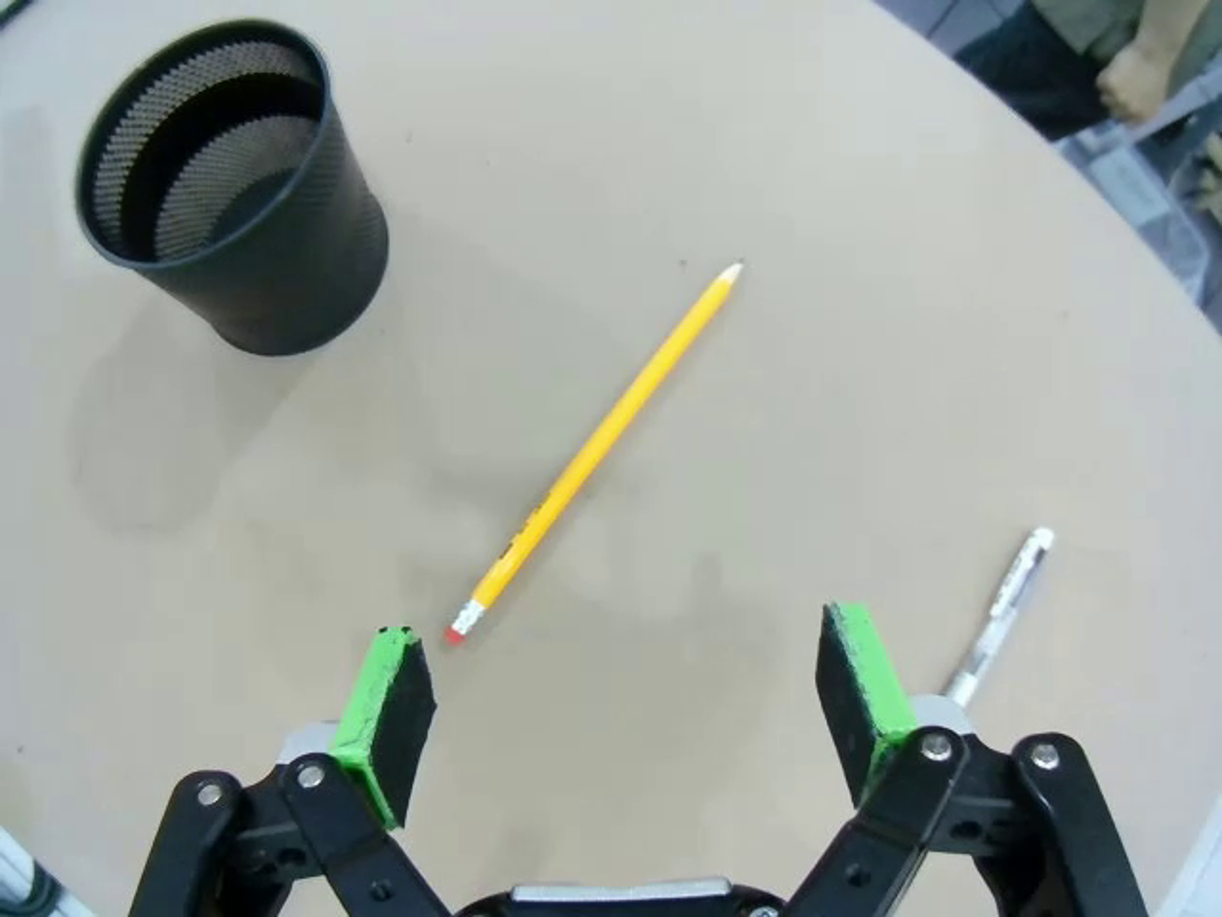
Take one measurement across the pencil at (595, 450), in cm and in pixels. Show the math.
Real span ≈ 18.0 cm
Opposite edges: (449, 642), (738, 264)
Apparent span = √((738 − 449)² + (642 − 264)²) = 476 px
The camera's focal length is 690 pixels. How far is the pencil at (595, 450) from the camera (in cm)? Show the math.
Depth = focal length × real span / apparent span = 690 × 18.0 / 476 = 26.1 cm
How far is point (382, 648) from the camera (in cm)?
12.1
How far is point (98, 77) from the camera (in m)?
0.233
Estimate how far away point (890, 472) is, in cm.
26.8
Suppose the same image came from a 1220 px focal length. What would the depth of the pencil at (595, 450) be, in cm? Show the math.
Depth = focal length × real span / apparent span = 1220 × 18.0 / 476 = 46.1 cm
